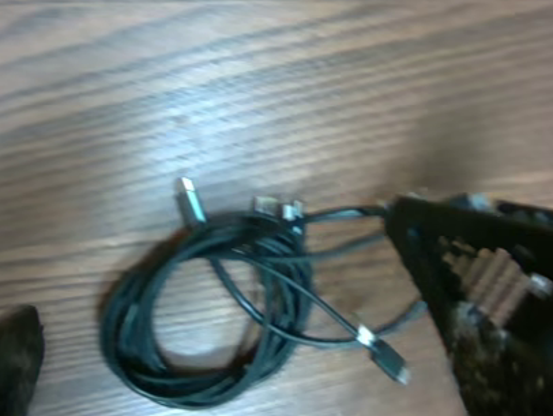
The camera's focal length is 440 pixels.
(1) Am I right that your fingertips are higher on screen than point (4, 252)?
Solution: Nope.
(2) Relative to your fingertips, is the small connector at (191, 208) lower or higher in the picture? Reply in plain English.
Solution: In the picture, the small connector at (191, 208) appears higher than the fingertips.
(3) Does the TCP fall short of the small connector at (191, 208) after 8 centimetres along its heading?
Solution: Yep.
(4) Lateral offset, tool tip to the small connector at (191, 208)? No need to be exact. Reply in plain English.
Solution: For the fingers to line up with the small connector at (191, 208), the hand should shift 3 centimetres left.
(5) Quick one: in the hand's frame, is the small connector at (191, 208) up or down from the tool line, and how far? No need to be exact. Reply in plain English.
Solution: The up/down offset of the small connector at (191, 208) from the tool axis, in the end effector's frame, is 5 centimetres down.
